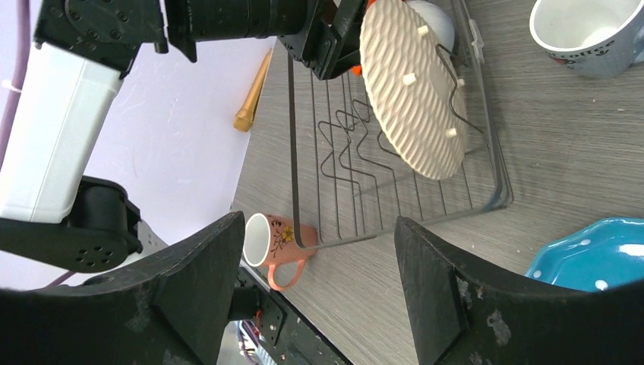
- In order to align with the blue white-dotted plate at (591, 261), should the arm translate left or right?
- Right.
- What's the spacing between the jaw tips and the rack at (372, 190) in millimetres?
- approx 337 millimetres
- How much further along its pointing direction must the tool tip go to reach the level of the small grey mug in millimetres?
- Approximately 209 millimetres.
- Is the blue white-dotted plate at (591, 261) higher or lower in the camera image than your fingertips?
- The blue white-dotted plate at (591, 261) is lower in the camera image.
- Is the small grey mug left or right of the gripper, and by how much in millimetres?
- Roughly 238 millimetres right.
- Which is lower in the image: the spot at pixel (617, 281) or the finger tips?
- The spot at pixel (617, 281) is lower in the image.
